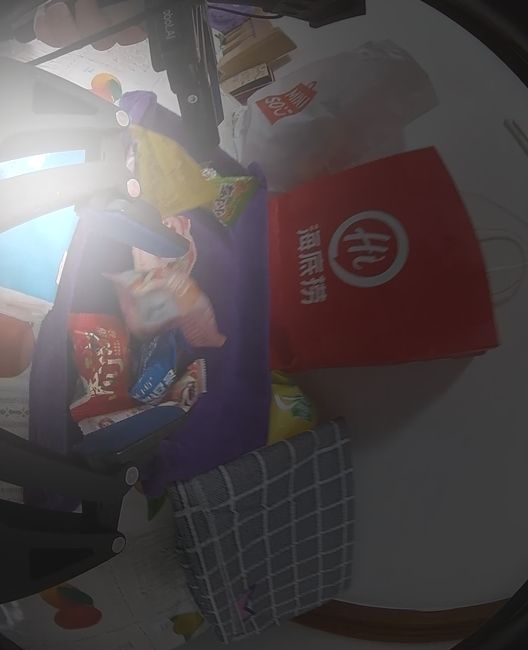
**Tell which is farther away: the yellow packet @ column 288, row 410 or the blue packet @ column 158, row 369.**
The yellow packet

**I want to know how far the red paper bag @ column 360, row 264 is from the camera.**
23.7 centimeters

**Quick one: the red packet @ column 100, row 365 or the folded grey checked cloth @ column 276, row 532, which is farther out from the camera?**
The folded grey checked cloth

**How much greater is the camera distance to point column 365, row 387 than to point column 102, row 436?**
24.9 centimeters

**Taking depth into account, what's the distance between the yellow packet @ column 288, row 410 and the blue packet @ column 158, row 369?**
17.1 centimeters

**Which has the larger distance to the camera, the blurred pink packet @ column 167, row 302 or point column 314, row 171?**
Point column 314, row 171

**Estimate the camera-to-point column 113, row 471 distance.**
6.0 centimeters

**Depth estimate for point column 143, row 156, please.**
13.8 centimeters

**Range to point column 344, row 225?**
25.3 centimeters

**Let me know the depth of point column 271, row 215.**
31.6 centimeters

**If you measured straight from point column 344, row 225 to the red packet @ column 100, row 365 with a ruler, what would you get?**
25.7 centimeters

